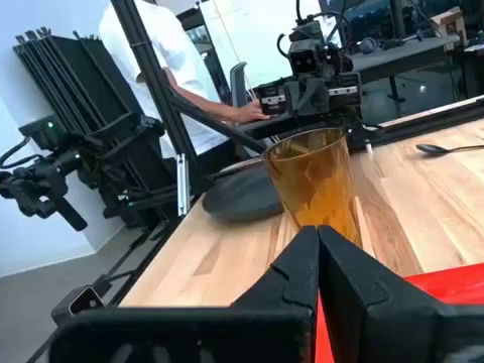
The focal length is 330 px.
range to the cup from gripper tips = 0.19 m
